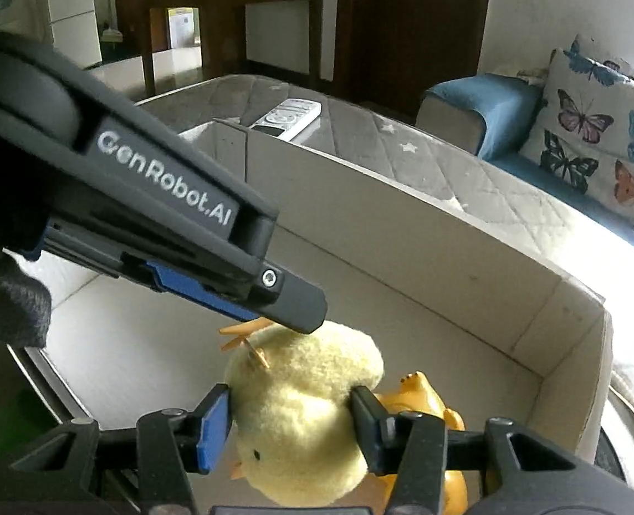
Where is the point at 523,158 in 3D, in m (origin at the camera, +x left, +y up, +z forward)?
(-0.676, 0.333, 1.207)

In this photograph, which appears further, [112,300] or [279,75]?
[279,75]

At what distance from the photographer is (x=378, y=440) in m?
0.093

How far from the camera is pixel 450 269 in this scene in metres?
0.205

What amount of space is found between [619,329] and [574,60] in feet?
4.271

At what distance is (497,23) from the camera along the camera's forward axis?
145.9 centimetres

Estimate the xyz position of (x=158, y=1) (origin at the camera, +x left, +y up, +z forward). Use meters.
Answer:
(0.846, 1.458, 1.861)

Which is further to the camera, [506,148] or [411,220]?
[506,148]

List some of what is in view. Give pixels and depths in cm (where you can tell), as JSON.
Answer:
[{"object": "fluffy yellow chick toy", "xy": [302, 410], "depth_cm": 11.3}, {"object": "orange toy", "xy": [424, 398]}]

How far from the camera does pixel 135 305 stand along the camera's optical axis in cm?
21.6

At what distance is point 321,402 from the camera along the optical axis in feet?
0.388

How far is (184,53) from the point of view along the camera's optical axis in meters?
3.316

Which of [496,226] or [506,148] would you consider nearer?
[496,226]

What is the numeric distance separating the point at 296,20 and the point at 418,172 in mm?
2292

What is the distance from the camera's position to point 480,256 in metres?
0.192

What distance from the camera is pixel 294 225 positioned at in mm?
258

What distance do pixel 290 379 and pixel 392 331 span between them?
0.106 metres

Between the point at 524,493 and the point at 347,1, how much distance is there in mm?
2422
